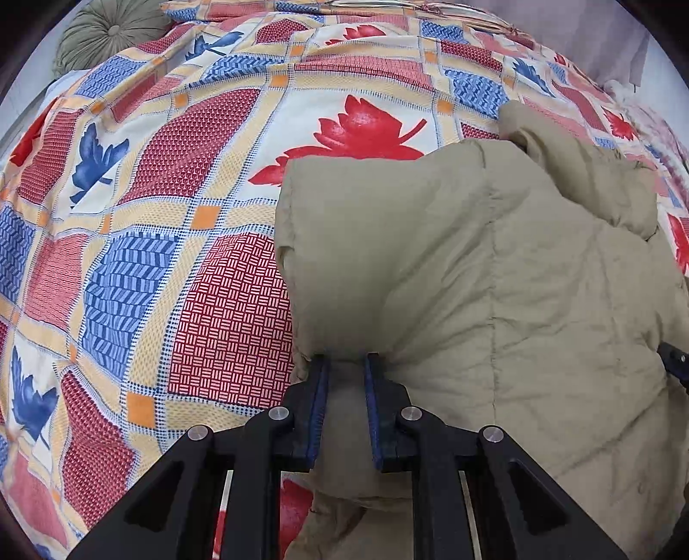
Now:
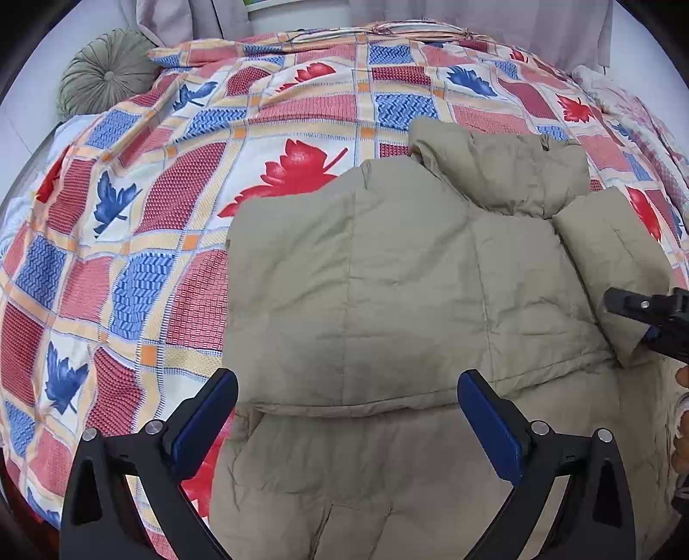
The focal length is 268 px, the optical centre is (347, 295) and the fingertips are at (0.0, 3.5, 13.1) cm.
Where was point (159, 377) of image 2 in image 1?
[161, 441]
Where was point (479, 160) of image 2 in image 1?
[591, 166]
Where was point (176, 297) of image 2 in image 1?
[185, 314]
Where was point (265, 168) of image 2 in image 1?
[319, 125]
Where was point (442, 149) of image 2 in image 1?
[552, 144]
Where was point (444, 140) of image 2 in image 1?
[552, 134]
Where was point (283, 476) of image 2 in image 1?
out of view
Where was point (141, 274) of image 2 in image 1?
[125, 265]
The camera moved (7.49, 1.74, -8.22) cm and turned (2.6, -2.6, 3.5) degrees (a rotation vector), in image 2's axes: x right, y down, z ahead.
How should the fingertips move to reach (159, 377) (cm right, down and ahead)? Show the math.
In image 1: (161, 441)
Lens distortion: too large to triangulate
Depth by eye ≈ 18.4 cm
Right of the camera ≈ -16.5 cm
Down from the camera ≈ 7.2 cm
From the fingertips = (right, down, depth) − fingertips = (-16.5, 7.2, 18.4) − (0.0, 3.5, 13.1) = (-16.5, 3.7, 5.3) cm
Between the fingers? no
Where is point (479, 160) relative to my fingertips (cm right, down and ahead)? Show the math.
In image 1: (591, 166)
Lens distortion: too large to triangulate
Depth by eye ≈ 21.1 cm
Right of the camera ≈ 12.7 cm
Down from the camera ≈ -13.0 cm
From the fingertips = (right, down, depth) − fingertips = (12.7, -13.0, 21.1) − (0.0, 3.5, 13.1) = (12.7, -16.5, 8.0) cm
Between the fingers? no
